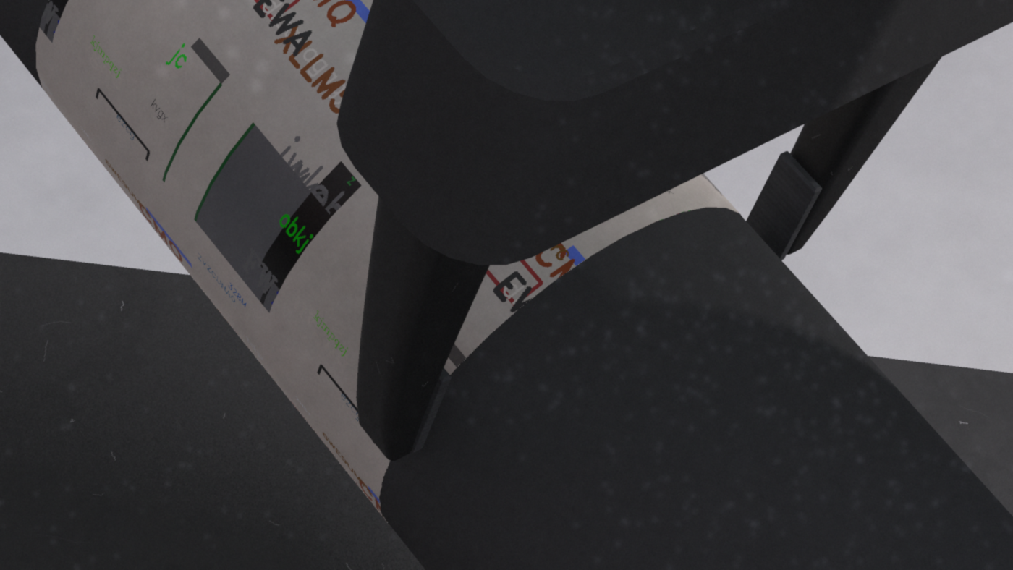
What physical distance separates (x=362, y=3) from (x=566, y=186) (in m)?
0.120

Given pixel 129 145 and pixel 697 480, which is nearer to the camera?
pixel 697 480

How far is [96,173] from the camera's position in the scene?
2013 mm

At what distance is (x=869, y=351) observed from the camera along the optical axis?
1892 mm

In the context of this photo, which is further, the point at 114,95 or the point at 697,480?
the point at 114,95

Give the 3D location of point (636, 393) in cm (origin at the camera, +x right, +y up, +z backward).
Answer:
(2.2, -1.8, -47.8)

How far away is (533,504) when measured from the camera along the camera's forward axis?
48.1 centimetres

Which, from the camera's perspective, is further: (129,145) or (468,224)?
(129,145)

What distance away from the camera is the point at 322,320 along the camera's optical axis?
0.505 metres

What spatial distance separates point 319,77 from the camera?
50.8cm

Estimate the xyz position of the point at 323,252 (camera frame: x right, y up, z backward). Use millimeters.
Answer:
(-33, 6, -503)

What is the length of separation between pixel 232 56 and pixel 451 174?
12.5 cm

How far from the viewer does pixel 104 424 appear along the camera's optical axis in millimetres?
858

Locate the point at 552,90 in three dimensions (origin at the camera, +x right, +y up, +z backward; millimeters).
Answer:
(6, 27, -384)

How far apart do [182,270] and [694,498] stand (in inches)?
59.17

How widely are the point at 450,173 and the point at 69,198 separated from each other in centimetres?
162.7

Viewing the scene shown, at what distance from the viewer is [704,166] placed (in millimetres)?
432

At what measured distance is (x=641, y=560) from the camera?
47.1cm

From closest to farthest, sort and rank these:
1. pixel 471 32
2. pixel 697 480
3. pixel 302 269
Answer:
pixel 471 32, pixel 697 480, pixel 302 269

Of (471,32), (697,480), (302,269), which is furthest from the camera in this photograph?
(302,269)

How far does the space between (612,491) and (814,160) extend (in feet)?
0.278

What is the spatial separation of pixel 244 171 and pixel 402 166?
0.110m

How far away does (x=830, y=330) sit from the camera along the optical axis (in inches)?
19.74
